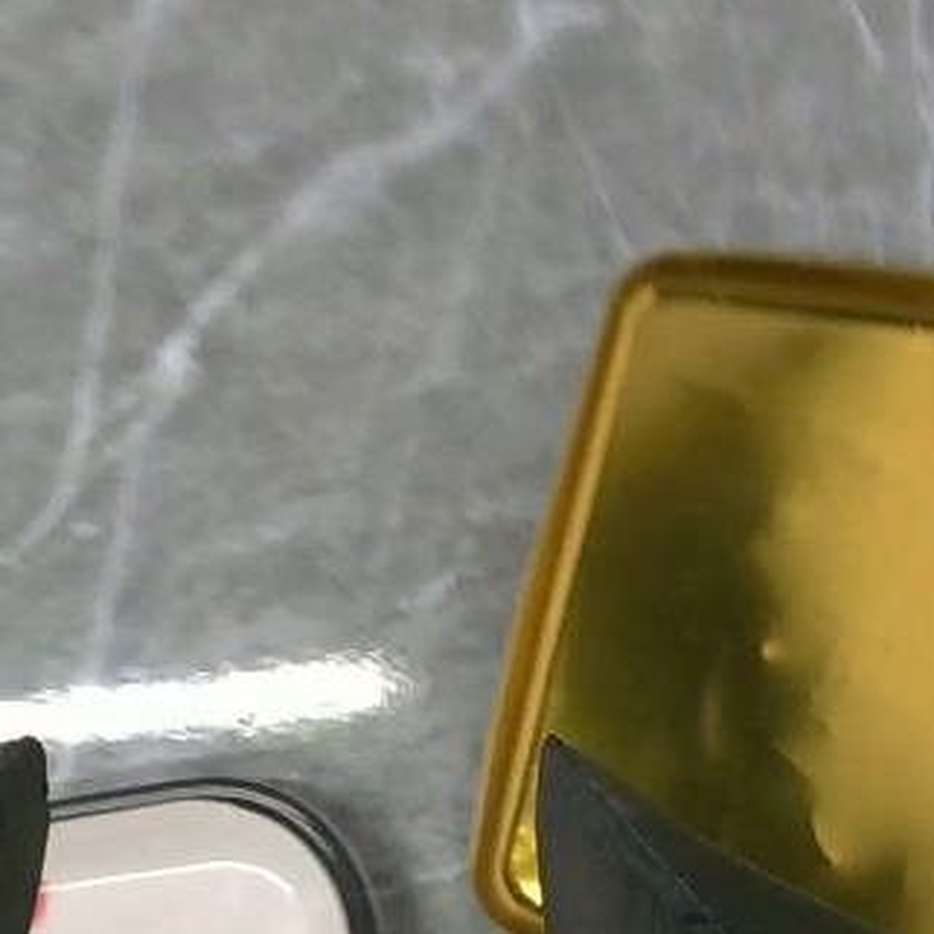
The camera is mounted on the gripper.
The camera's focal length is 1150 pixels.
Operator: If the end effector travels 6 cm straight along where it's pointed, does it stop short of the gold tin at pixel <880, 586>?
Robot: yes
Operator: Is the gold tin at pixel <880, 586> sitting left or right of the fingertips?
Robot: right
